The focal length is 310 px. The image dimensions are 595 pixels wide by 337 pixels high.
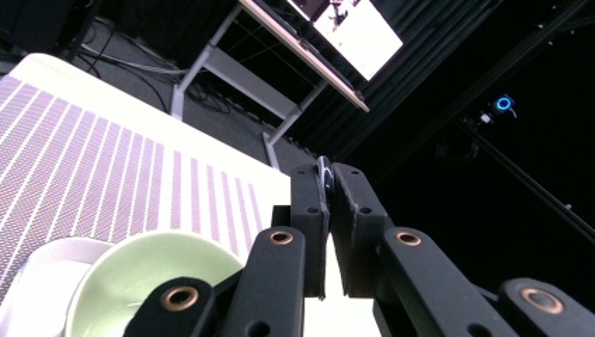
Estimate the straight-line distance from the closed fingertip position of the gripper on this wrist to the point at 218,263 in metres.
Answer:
0.141

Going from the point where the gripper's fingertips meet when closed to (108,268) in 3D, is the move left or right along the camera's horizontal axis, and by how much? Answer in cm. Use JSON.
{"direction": "left", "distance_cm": 11.2}

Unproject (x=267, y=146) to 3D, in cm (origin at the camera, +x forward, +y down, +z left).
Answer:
(227.2, -16.4, 22.5)

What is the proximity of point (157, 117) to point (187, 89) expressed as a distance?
5.999 ft

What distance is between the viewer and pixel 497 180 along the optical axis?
143.1 cm

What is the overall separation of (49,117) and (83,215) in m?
0.114

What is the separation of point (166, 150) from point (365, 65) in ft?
6.559

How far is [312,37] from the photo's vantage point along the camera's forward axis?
1.968 m

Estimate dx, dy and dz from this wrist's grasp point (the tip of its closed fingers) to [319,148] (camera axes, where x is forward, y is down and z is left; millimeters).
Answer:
(2709, -198, -191)

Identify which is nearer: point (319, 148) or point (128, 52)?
point (128, 52)

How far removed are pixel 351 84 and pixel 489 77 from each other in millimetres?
832

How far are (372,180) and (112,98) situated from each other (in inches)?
63.15

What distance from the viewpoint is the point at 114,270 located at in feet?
0.561

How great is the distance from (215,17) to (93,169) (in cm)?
203.2

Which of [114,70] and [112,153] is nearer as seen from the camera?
[112,153]

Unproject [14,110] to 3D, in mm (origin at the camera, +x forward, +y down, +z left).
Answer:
(263, -51, 246)

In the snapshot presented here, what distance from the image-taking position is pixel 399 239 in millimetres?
71

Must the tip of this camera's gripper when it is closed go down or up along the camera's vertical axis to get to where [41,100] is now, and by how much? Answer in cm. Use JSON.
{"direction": "up", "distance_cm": 7.3}

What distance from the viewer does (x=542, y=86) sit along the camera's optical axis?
141.7cm

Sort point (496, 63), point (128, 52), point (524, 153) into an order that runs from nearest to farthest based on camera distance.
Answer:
point (524, 153) < point (496, 63) < point (128, 52)

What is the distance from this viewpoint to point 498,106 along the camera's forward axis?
152.7 cm

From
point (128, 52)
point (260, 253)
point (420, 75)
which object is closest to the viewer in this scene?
point (260, 253)

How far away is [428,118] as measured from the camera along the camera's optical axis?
5.458 feet

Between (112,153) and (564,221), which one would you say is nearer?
(112,153)

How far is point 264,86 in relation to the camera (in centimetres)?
208.5

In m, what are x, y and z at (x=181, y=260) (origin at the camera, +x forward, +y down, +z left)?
(0.213, 0.064, 0.081)

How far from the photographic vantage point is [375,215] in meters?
0.076
